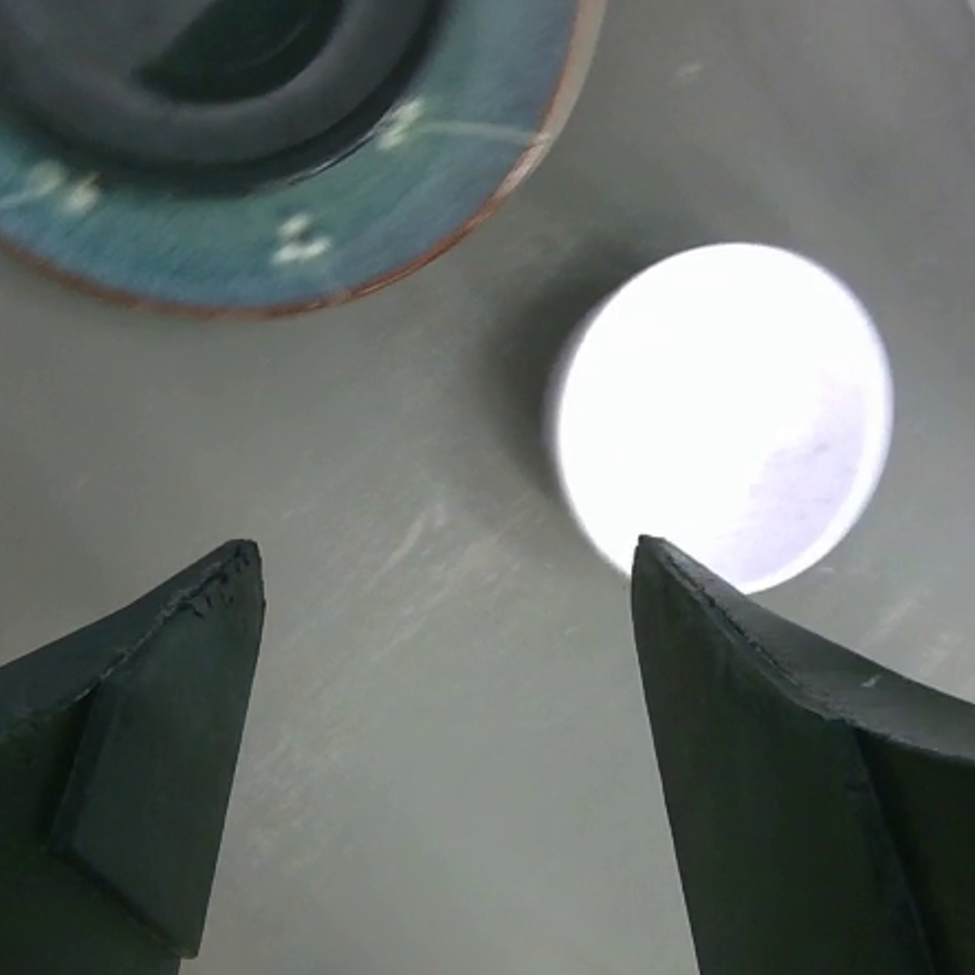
<question>To find the dark teal speckled plate located at column 318, row 240 in a copy of this photo rotated 180 degrees, should you look on the left or right?</question>
<answer>Right.</answer>
<question>Which way should the camera turn, right or left, for the white bowl located at column 722, row 399 to still be visible after whatever is at the centre of the current view has left the frame?</question>
<answer>Right.</answer>
